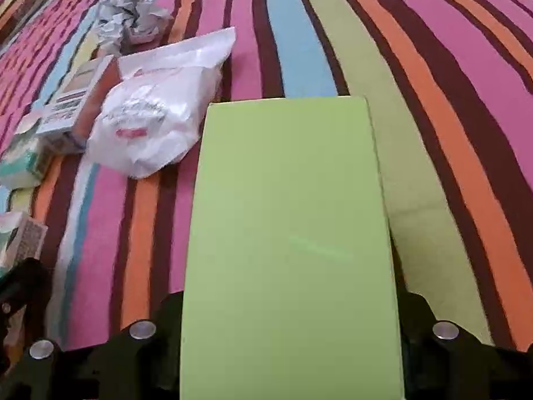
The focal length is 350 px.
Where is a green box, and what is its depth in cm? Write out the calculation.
Position in the image: (290, 255)
Endpoints: (186, 266), (392, 256)
Apparent size = sqrt((392 - 186)^2 + (266 - 256)^2) = 206 px
True size ≈ 4.9 cm
Depth = focal length * true size / apparent size = 350 * 4.9 / 206 = 8.3 cm
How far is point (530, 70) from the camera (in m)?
0.189
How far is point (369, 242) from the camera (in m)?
0.080
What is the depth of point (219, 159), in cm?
9.5
